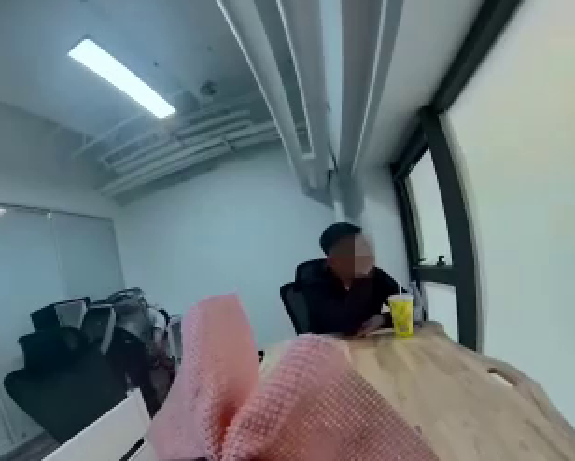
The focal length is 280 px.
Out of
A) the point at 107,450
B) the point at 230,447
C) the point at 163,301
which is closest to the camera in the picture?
the point at 230,447

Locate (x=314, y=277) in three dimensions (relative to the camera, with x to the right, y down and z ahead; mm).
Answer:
(135, 222, 1380)

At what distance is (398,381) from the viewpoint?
638 millimetres

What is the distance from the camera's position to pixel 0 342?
1.548m

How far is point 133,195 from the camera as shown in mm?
3846

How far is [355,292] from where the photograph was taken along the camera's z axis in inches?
46.26

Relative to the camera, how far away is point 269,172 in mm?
3641

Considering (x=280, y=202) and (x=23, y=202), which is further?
(x=280, y=202)

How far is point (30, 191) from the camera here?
2.382 m

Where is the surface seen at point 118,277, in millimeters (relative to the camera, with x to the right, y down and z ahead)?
(-2368, 557, 3484)

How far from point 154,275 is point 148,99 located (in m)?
2.332

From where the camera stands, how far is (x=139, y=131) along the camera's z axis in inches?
129.90

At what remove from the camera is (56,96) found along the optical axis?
2.377 meters

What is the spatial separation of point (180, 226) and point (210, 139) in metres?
1.215

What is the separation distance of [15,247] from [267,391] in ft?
10.815

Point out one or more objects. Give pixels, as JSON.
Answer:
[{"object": "pink mesh cloth", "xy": [286, 405]}]

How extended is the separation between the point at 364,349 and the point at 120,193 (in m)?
4.138

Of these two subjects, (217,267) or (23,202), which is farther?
(217,267)
